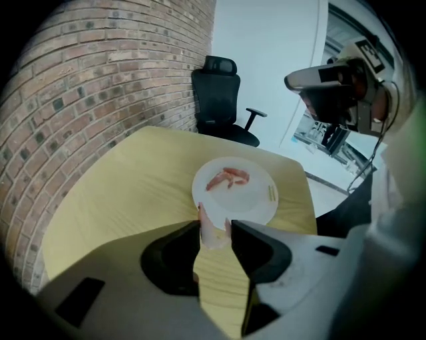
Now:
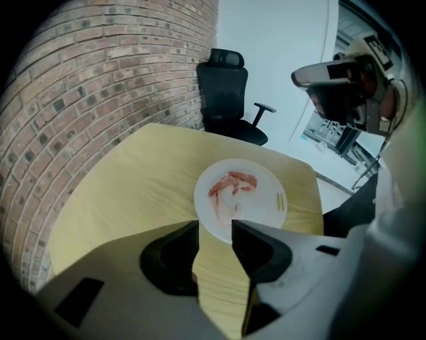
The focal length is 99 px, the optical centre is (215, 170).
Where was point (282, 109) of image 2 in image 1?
[273, 113]
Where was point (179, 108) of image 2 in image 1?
[174, 113]
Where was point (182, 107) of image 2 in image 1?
[177, 112]
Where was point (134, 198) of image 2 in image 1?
[133, 194]
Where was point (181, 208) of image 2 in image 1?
[179, 202]
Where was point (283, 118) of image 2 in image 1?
[274, 122]
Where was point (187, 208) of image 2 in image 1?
[185, 201]
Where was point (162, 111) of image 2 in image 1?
[158, 115]
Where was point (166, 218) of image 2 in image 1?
[164, 211]
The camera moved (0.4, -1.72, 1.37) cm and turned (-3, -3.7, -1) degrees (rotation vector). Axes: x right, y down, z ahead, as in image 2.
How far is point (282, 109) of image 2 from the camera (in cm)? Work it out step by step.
In image 1: (273, 113)
Lens distortion: too large to triangulate
Estimated depth ≈ 88.4 cm
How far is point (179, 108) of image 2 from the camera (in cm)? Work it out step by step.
In image 1: (174, 113)
Lens distortion: too large to triangulate
Estimated depth ≈ 69.8 cm
